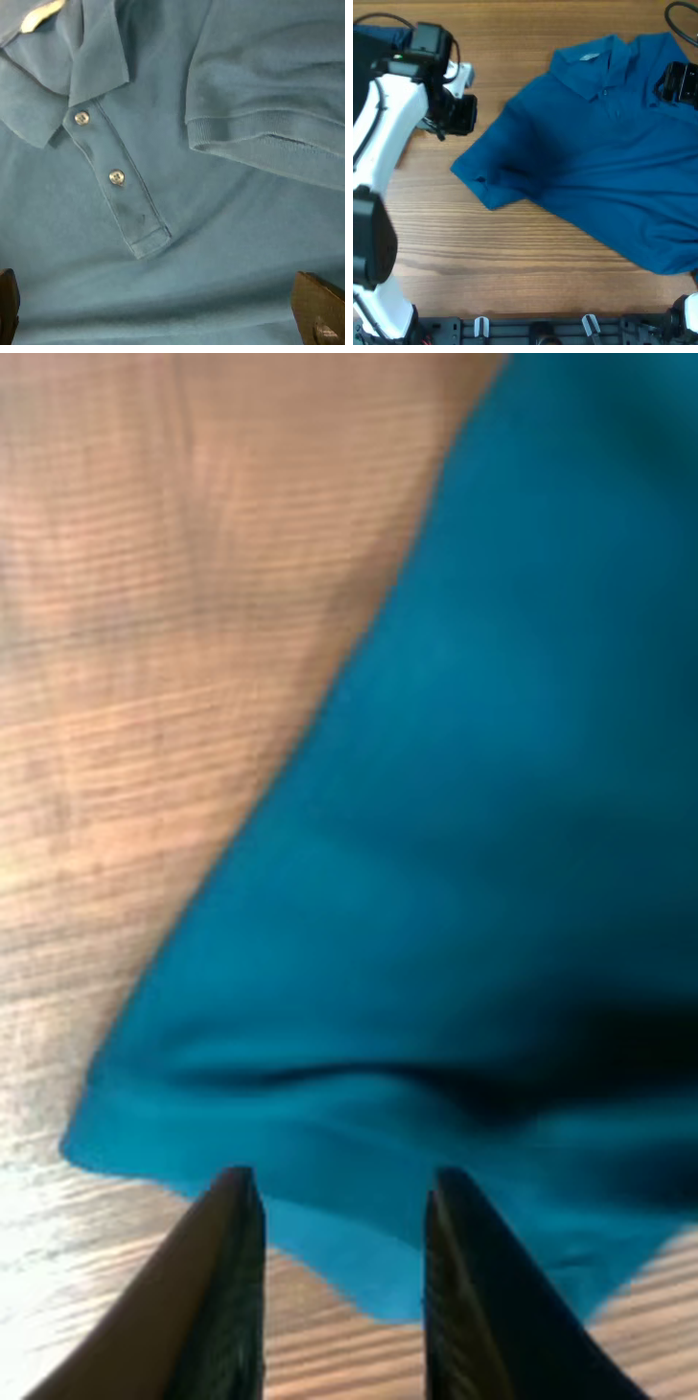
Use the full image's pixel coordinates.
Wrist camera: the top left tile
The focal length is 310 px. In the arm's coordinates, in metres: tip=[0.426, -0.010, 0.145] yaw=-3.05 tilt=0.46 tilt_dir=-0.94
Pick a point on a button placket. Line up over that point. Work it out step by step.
Button placket: pixel (117, 177)
Spot straight below the gripper: (212, 208)
Gap right in the image ≈ -0.081 m
Gap up in the image ≈ 0.023 m
Image right, in the arm's axes = (cos(yaw), sin(yaw)) = (cos(-3.05), sin(-3.05)) = (-0.996, -0.091)
Image up, in the arm's axes = (-sin(yaw), cos(yaw)) = (0.091, -0.996)
Move = gap right * image right + gap up * image up = -0.081 * (-0.996, -0.091) + 0.023 * (0.091, -0.996) = (0.083, -0.016) m
Target = tip + move = (0.426, -0.010) + (0.083, -0.016) = (0.509, -0.026) m
Length of the move = sqrt(0.083^2 + (-0.016)^2) = 0.085 m
Already lined up (within 0.02 m)? 0.085 >= 0.02, so no
